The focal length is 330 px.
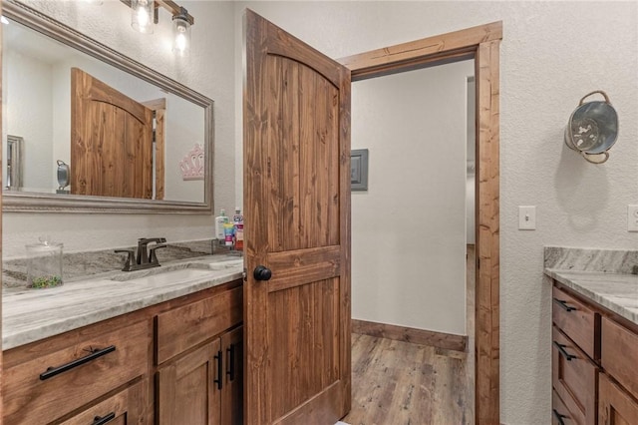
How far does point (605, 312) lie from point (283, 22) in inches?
95.3

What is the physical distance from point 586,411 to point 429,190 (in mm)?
1926

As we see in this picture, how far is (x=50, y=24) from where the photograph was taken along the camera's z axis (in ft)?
4.52

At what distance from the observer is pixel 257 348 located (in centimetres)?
145

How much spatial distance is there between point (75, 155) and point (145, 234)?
515mm

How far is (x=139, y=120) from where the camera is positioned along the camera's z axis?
5.88 feet

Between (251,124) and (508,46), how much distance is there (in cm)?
145

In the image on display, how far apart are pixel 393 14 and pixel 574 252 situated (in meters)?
1.68

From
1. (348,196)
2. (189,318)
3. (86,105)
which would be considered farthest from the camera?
(348,196)

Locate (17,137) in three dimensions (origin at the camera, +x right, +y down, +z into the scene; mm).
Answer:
(-1195, -298, 1303)

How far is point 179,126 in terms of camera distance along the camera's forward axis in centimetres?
202

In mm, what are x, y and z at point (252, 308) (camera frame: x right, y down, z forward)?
(-289, 420, 1435)

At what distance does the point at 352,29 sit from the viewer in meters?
2.13

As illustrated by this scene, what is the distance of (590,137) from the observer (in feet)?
5.23

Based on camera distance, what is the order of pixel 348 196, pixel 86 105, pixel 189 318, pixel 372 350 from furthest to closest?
pixel 372 350 → pixel 348 196 → pixel 86 105 → pixel 189 318

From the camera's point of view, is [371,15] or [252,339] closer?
[252,339]

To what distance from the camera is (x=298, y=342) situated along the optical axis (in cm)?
166

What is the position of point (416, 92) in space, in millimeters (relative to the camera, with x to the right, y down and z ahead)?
(881, -1089, 2980)

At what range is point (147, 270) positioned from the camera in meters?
1.63

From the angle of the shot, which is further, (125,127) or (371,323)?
(371,323)

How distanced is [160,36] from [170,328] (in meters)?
1.65

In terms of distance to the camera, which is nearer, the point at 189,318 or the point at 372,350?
the point at 189,318

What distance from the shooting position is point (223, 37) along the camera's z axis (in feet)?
7.83
